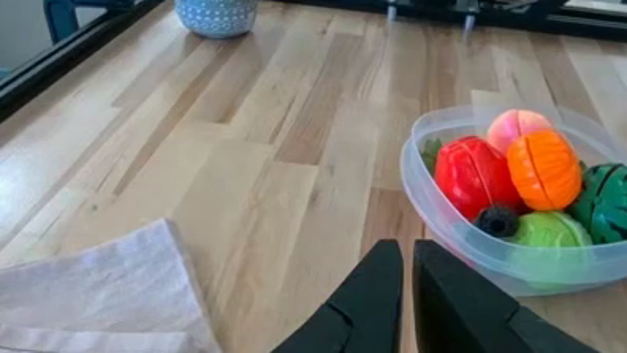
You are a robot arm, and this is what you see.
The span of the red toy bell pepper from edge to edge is 5 cm.
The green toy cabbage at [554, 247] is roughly 4 cm across.
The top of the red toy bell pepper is 6 cm above the table.
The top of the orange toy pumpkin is 7 cm above the table.
